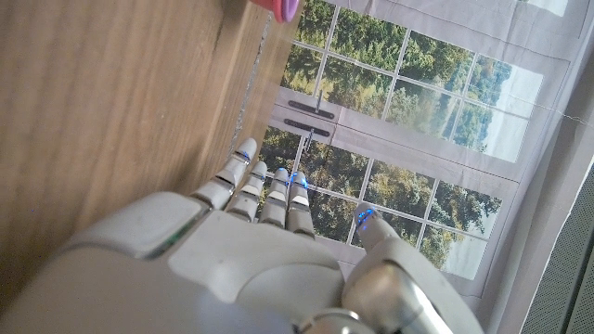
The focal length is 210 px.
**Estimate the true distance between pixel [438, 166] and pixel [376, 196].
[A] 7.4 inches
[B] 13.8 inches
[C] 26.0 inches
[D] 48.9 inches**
[A] 7.4 inches

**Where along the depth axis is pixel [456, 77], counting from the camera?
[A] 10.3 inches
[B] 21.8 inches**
[B] 21.8 inches

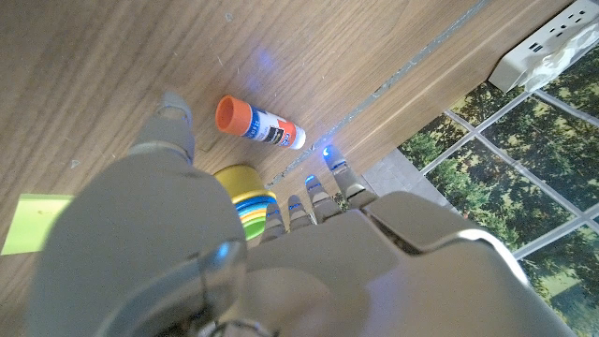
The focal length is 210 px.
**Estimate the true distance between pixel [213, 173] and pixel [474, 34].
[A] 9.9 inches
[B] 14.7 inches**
[B] 14.7 inches

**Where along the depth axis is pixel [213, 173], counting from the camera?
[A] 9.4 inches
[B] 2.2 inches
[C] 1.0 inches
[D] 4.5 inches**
[A] 9.4 inches

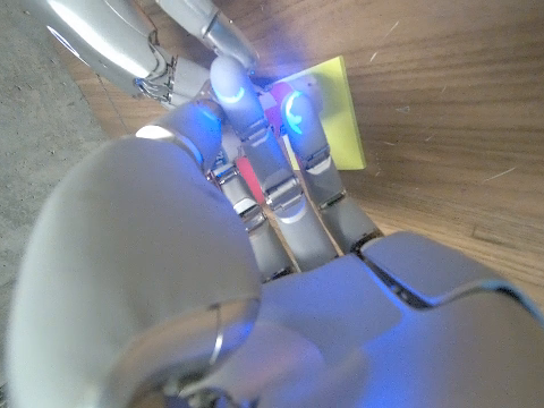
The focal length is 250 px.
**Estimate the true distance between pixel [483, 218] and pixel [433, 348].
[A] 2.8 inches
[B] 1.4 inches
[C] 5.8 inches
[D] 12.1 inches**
[C] 5.8 inches

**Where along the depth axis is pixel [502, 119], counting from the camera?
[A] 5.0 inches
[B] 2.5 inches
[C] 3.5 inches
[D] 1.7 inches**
[A] 5.0 inches

